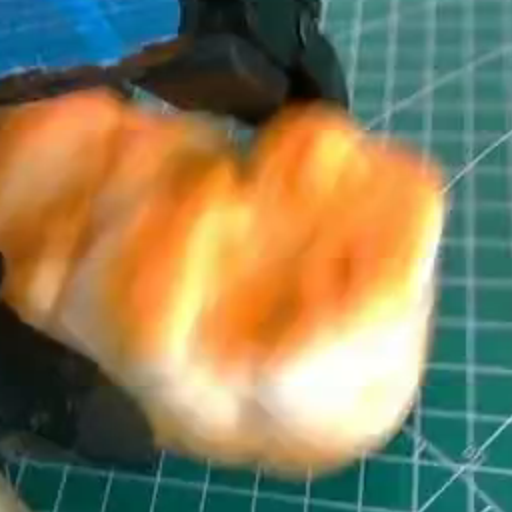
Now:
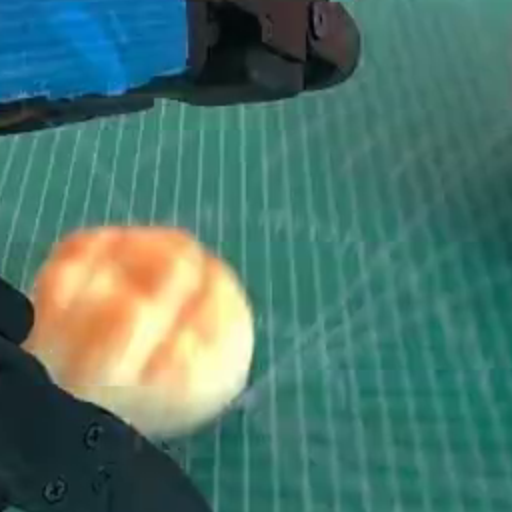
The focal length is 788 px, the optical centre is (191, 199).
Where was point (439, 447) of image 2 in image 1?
out of view
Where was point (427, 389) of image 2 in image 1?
out of view
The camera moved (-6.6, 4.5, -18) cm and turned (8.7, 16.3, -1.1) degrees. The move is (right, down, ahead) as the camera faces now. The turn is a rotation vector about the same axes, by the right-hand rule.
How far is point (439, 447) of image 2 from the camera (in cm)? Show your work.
In image 1: out of view, so can't triangulate
Estimated depth ≈ 27.0 cm
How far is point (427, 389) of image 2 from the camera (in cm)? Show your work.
In image 1: out of view, so can't triangulate
Estimated depth ≈ 28.6 cm
